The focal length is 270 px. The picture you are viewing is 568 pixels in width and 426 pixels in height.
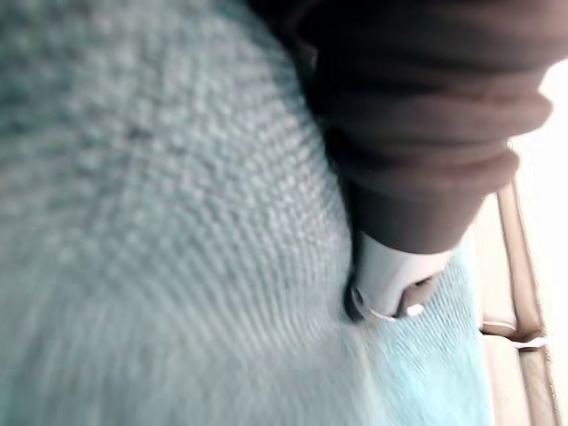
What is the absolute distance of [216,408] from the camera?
0.07 metres

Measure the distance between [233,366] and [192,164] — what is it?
0.05 m

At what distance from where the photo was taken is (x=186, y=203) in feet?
0.23

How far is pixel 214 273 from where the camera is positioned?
0.07 meters

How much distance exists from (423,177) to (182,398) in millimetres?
83

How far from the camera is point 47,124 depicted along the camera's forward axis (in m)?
0.06

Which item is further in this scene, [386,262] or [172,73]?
[386,262]

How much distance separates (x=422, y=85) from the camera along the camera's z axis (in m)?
0.06

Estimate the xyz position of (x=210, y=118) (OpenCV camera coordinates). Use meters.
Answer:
(-0.022, -0.028, 0.076)

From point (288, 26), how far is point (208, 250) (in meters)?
0.09

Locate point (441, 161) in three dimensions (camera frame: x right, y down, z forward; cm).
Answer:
(3.9, -1.5, 6.9)

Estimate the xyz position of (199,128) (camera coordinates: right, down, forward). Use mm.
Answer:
(-24, -24, 72)

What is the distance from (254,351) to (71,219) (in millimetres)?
58

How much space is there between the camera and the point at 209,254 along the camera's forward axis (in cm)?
7.2

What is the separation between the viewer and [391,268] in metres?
0.08

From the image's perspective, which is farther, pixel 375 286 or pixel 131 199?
pixel 375 286

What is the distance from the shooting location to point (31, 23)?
0.04 meters

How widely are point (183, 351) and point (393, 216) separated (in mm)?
67

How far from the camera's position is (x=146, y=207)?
64 millimetres

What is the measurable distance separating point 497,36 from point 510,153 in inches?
1.13
